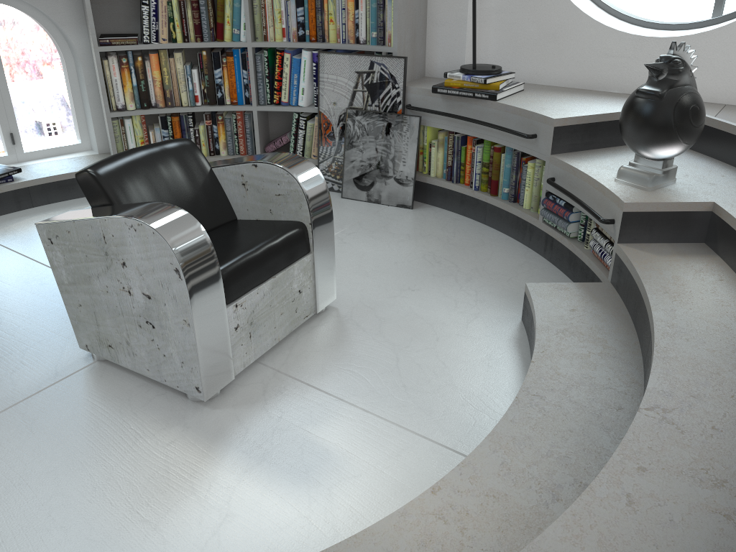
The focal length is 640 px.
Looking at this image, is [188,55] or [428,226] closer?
[428,226]

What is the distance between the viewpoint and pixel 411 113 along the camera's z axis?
3.76m

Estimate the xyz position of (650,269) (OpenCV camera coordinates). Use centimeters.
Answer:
(103, 4, 232)

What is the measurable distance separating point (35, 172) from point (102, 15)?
1.07m

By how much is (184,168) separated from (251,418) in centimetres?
106

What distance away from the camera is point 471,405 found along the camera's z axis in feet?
7.11

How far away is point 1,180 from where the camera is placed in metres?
3.77

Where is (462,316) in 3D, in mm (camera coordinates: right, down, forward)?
(400, 253, 2699)

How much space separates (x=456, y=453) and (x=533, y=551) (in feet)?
2.40

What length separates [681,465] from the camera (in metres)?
1.43

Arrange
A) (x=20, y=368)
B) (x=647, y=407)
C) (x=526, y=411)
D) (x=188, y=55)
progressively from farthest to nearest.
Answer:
(x=188, y=55)
(x=20, y=368)
(x=526, y=411)
(x=647, y=407)

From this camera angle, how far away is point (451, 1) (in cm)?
374

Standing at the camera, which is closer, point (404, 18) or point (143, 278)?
point (143, 278)

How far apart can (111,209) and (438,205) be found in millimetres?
2149

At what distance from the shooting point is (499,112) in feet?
10.9

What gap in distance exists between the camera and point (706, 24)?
3.37 meters

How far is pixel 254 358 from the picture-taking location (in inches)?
92.4

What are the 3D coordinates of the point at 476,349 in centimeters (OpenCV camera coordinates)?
(42, 36, 247)

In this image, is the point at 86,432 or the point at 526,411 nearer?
the point at 526,411

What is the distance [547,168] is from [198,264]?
1.82 meters

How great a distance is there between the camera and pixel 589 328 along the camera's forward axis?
2.29 metres

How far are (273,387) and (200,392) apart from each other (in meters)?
0.26

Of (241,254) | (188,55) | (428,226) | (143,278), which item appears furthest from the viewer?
(188,55)
